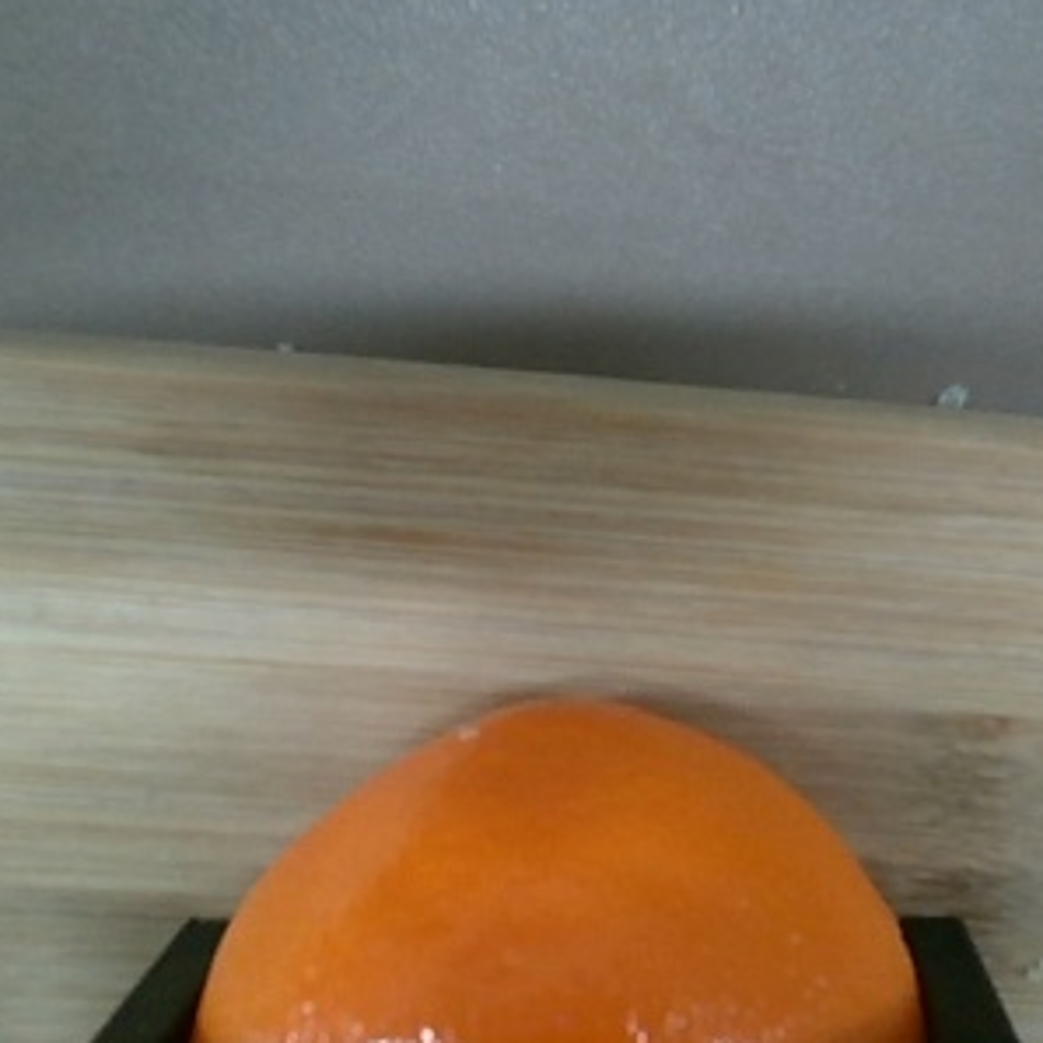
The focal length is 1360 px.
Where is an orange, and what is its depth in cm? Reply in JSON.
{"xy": [565, 1016], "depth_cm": 11.6}
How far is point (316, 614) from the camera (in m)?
0.161
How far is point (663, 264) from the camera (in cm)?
16.8
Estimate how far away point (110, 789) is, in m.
0.163
